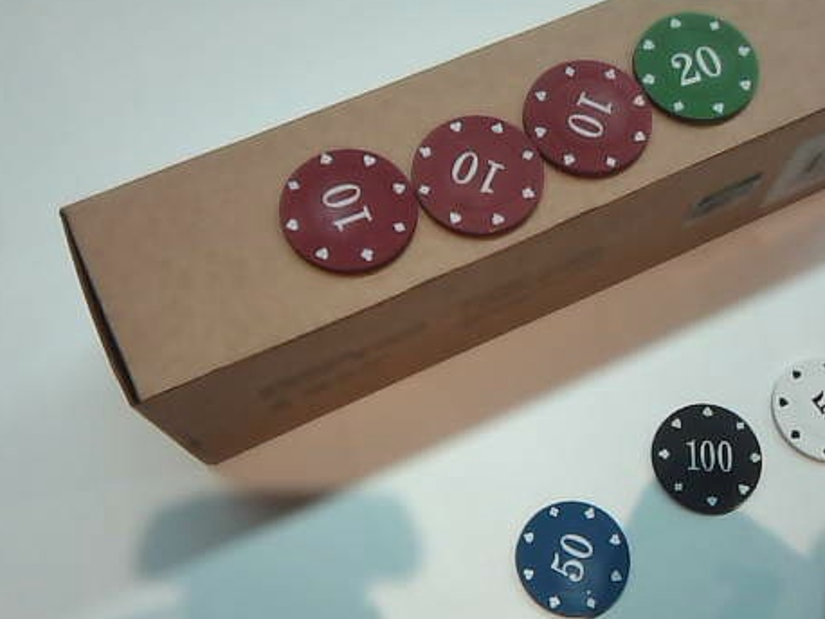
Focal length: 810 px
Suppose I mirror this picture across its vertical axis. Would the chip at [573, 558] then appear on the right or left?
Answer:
left
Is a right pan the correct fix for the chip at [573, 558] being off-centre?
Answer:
yes
